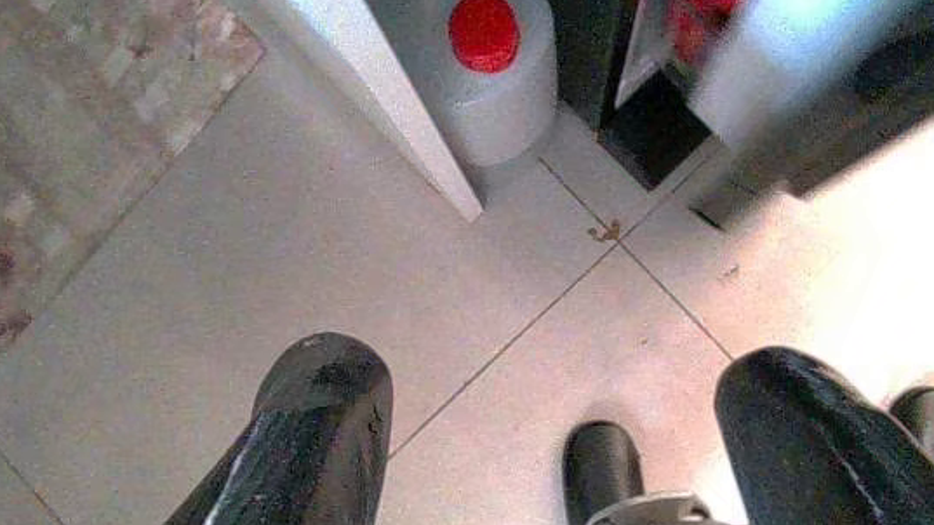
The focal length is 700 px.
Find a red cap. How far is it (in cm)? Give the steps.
Pixel: (473, 42)
Edge pixels: (451, 41), (517, 25)
Size in the image = √((517 − 451)² + (41 − 25)²) = 68 px
Physical size ≈ 4.3 cm
Distance = focal length × physical size ÷ size in the image = 700 × 4.3 ÷ 68 = 44.3 cm
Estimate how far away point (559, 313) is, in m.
0.66
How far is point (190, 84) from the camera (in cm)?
69.3
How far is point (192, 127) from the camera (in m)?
0.69
